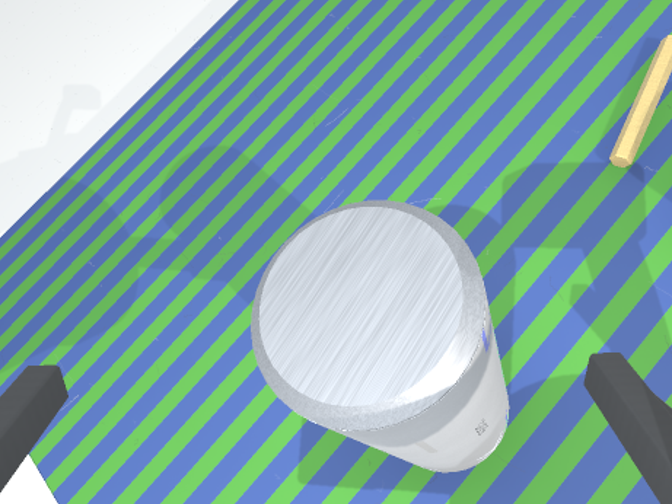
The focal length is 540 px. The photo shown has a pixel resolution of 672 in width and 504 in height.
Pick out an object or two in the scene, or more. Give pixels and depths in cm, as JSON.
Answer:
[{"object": "can", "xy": [384, 335], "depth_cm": 10.9}]

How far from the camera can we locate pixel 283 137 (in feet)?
1.06

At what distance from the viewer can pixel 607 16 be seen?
287 millimetres

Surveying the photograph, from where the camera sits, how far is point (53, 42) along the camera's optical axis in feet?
5.91

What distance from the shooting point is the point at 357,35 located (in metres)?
0.34

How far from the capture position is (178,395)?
27.3 cm

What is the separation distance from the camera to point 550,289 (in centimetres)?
23.5

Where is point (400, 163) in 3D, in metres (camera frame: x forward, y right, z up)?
(0.290, 0.035, 0.047)

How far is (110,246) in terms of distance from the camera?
33.2 cm

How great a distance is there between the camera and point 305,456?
23.8 cm

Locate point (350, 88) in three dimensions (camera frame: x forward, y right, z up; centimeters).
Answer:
(32.4, 0.9, 9.7)
